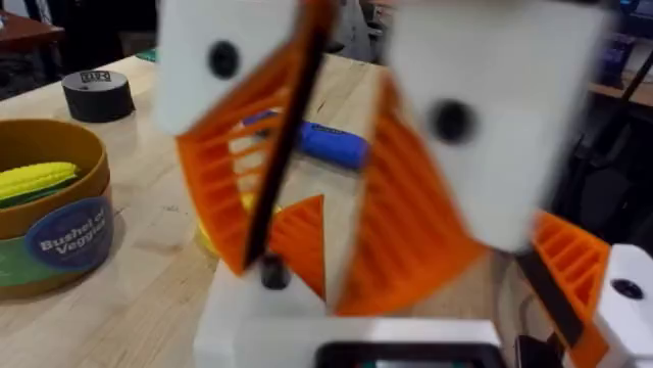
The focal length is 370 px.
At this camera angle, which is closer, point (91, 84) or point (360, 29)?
point (91, 84)

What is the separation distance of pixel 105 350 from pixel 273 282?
0.203 metres

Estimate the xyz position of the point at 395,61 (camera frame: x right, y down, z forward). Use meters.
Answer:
(0.018, -0.031, 0.093)

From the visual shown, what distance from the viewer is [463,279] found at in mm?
381

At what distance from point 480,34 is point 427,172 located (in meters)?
0.039

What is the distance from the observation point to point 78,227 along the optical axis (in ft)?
0.944

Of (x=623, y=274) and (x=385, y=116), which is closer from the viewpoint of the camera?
(x=385, y=116)

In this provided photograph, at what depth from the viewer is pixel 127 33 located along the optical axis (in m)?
1.916

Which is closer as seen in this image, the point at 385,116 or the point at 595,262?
the point at 385,116

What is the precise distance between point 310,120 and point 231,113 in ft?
1.707

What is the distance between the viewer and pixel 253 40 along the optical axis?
105 millimetres

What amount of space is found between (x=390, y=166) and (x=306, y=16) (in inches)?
1.89

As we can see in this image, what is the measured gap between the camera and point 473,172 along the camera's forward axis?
97mm

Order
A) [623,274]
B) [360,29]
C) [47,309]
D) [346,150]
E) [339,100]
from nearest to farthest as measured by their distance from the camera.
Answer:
[623,274], [47,309], [346,150], [339,100], [360,29]

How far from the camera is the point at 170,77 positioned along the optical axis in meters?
0.117

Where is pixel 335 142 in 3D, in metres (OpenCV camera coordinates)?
(0.016, -0.062, 0.508)

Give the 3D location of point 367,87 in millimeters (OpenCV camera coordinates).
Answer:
(96, -217, 806)

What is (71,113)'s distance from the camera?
0.542 m

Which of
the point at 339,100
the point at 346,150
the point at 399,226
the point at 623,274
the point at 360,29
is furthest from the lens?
the point at 360,29

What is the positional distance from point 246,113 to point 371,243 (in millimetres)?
60

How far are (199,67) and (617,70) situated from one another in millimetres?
1865

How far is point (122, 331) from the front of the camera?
11.35 inches

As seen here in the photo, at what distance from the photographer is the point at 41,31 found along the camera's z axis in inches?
45.26
